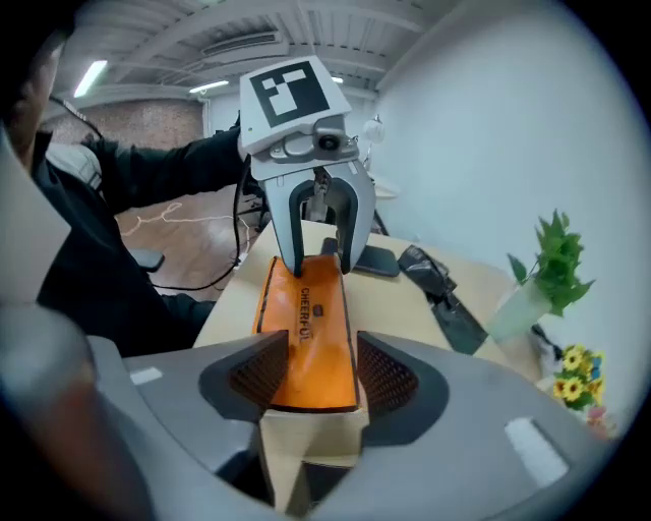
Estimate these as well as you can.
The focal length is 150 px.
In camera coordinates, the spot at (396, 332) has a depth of 19.3 centimeters.
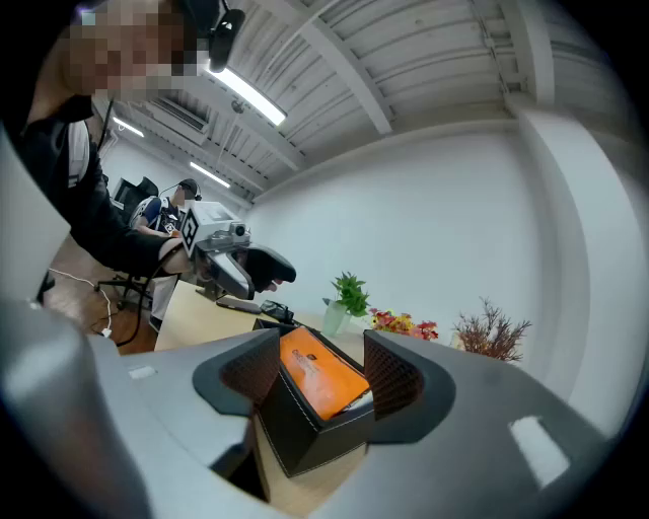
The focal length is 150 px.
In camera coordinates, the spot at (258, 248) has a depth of 23.1 centimeters.
